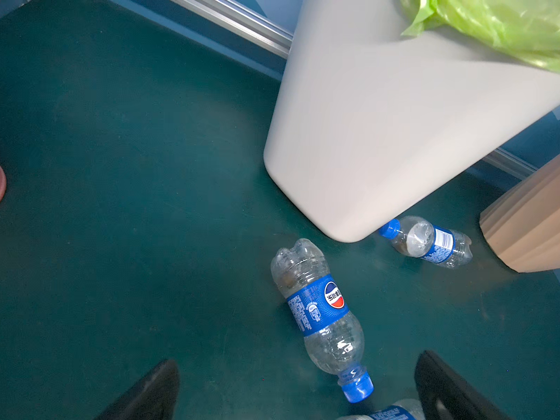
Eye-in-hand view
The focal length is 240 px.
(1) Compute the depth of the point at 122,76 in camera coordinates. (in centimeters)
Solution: 36.0 centimeters.
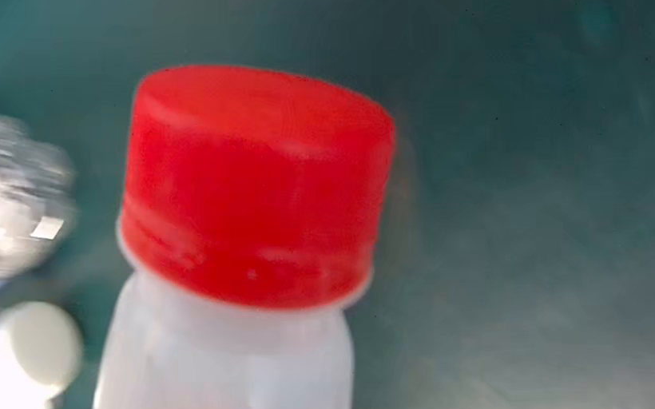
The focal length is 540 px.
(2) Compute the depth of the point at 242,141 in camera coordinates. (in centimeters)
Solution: 6.2 centimeters.
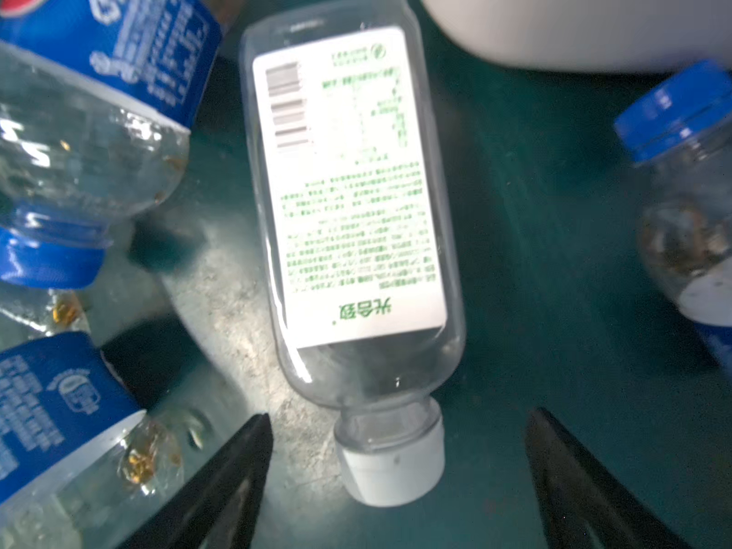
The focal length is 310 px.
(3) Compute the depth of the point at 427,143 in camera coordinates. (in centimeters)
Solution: 9.5 centimeters.
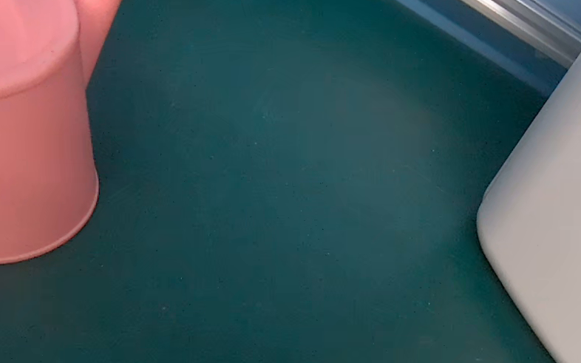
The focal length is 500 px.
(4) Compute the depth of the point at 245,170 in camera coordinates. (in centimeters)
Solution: 37.2 centimeters.
